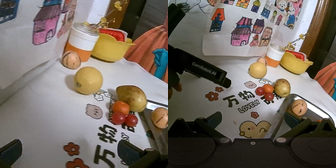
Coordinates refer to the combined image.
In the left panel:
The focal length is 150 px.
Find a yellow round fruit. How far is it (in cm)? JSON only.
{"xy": [88, 80], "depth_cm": 26.8}
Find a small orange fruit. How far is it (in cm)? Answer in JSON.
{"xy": [121, 107], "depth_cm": 26.1}
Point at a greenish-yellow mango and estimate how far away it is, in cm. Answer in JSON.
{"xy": [132, 98], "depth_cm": 27.1}
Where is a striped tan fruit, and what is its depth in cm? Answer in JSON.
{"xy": [71, 59], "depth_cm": 35.6}
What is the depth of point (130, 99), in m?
0.273
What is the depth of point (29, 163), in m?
0.153
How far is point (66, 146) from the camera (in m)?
0.187
